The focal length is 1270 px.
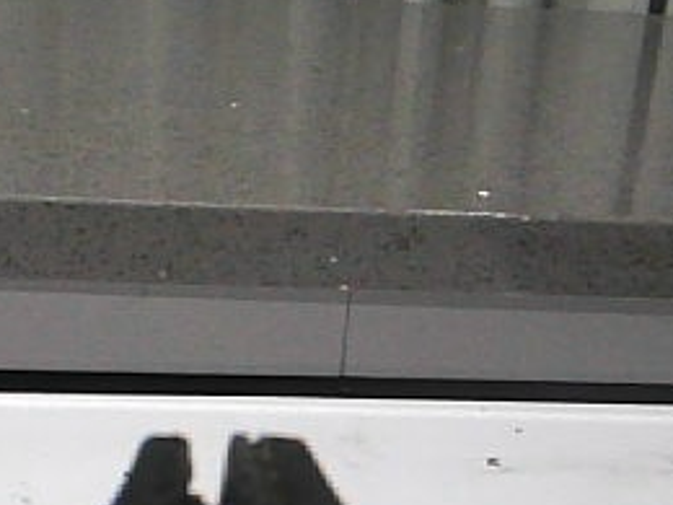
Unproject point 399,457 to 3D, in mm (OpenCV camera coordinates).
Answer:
(28, 90, 564)

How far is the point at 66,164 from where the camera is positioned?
1.993 ft

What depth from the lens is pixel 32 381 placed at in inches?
23.53

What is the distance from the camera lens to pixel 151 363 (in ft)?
1.97

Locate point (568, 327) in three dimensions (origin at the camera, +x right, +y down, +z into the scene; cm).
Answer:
(11.1, 3.6, 62.3)

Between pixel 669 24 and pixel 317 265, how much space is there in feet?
2.37

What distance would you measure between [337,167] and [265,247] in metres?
0.09

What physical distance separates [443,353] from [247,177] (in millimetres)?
128

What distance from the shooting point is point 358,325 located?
0.61m

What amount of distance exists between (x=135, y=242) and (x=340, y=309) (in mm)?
103

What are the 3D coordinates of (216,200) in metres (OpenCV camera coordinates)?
(-0.055, -0.024, 0.575)

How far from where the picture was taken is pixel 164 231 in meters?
0.57

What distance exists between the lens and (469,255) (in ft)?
1.95

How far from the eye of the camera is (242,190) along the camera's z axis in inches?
23.44

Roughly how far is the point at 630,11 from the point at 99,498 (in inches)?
35.31

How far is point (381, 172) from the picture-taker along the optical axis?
25.36 inches

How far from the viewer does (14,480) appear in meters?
0.51
